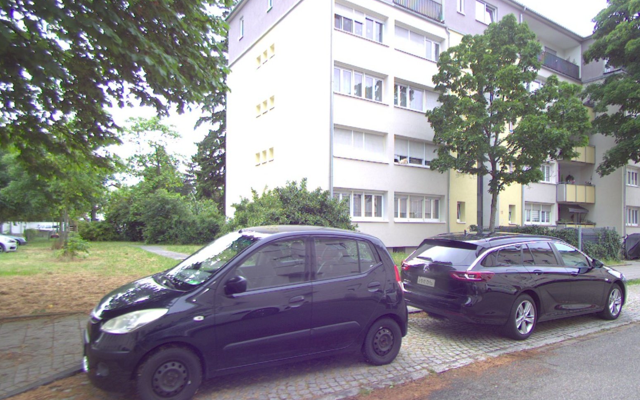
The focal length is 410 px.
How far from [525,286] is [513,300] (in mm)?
407

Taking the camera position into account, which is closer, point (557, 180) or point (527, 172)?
point (527, 172)

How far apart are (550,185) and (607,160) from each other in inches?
138

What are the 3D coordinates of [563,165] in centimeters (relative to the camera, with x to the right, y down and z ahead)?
(1876, -251, 3151)

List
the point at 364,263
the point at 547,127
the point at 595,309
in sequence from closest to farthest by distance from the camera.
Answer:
the point at 364,263 → the point at 595,309 → the point at 547,127

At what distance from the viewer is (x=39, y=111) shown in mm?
10558

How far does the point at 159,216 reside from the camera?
31188mm

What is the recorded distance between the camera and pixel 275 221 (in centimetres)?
1504

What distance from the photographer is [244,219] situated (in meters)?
17.6

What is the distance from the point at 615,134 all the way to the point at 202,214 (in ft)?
95.2

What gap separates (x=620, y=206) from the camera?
92.6ft

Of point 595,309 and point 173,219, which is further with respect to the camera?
point 173,219

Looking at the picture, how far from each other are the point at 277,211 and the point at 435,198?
1088 centimetres

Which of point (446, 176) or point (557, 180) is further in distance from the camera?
point (557, 180)

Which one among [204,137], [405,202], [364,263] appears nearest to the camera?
[364,263]

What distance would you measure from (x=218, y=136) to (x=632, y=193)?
4178cm

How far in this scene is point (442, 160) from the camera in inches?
705

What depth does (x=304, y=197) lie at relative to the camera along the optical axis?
15594 mm

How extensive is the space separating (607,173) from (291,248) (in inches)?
1276

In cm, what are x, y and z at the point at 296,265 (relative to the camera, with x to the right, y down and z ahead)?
(-27, 70, 454)

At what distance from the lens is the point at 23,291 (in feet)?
23.2

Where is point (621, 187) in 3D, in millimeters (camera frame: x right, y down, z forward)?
(20835, -822, 28300)

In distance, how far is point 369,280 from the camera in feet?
14.9
